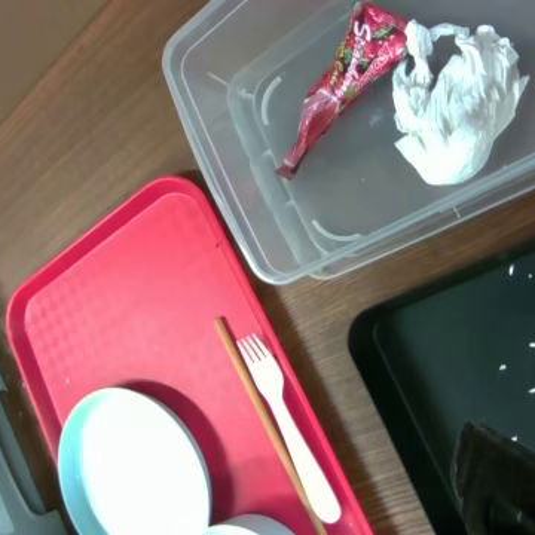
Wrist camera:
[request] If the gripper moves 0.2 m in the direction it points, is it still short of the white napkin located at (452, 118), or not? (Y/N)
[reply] Y
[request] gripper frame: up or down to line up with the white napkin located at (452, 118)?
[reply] up
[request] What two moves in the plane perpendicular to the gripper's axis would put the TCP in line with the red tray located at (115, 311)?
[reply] left 0.109 m, down 0.172 m
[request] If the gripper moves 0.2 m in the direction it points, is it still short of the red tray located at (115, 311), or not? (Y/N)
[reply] Y
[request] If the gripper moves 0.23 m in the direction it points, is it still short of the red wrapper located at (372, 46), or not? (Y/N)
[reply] Y
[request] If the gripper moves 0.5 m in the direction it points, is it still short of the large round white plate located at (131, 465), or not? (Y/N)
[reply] N
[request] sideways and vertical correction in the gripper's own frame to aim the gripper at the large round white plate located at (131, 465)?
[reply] left 0.091 m, down 0.308 m
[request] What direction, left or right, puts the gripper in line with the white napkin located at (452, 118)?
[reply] right
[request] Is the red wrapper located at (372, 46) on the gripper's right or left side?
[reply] right
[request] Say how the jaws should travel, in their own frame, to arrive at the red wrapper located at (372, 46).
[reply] right 0.105 m, up 0.071 m, forward 0.304 m
